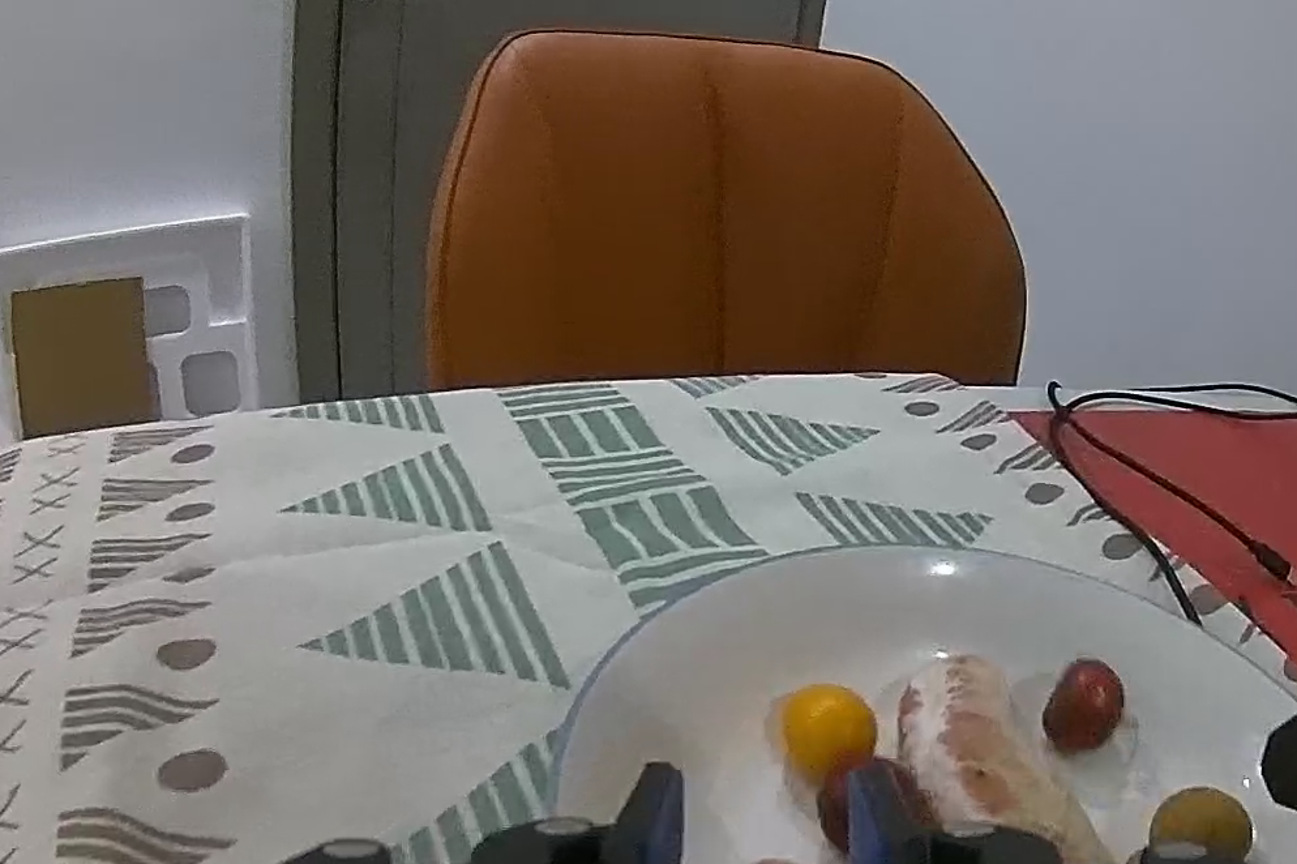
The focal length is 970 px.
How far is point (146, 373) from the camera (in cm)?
130.6
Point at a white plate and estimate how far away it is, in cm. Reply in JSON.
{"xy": [693, 683], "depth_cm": 23.7}
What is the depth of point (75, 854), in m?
0.178
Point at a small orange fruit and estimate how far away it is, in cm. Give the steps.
Pixel: (831, 723)
Edges: (786, 749), (867, 703)
Size in pixels = sqrt((867 - 786)^2 + (749 - 703)^2) = 93 px
Actual size ≈ 2.4 cm
Depth = focal length * actual size / size in pixels = 970 * 2.4 / 93 = 25.0 cm
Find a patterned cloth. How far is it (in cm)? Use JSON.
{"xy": [55, 688], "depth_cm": 22.1}
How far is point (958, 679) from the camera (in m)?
0.262
